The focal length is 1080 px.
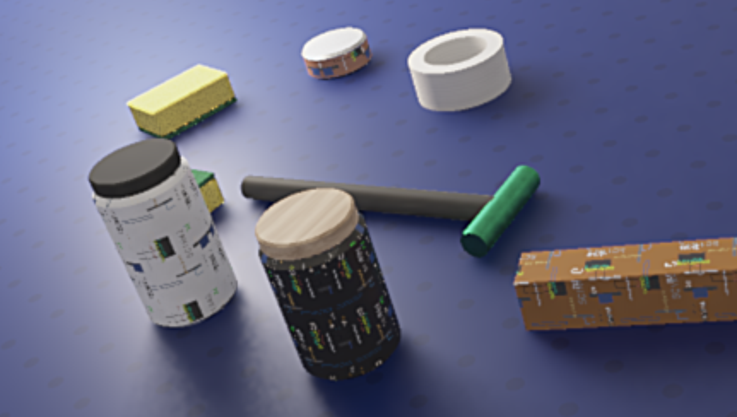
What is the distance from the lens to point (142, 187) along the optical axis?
90.0cm

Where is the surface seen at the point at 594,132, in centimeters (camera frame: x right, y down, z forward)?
(22.6, -7.6, 106.5)

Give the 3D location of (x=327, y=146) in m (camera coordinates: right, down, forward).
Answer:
(-0.045, -0.070, 1.207)

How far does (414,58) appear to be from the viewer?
1.226 metres

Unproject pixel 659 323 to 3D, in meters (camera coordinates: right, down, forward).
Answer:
(0.217, 0.086, 0.791)

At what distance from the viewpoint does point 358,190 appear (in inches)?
41.20

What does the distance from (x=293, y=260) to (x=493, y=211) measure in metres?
0.229

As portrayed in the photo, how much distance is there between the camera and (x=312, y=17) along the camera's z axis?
158.8 cm

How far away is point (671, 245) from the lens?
79.1 centimetres

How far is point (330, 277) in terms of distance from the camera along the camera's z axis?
0.789 m

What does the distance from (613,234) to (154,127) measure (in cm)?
65.3

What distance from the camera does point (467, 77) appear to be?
46.17 inches

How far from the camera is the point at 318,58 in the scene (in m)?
1.352

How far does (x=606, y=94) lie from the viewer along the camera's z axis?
112.7 centimetres

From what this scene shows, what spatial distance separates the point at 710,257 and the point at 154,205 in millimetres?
449
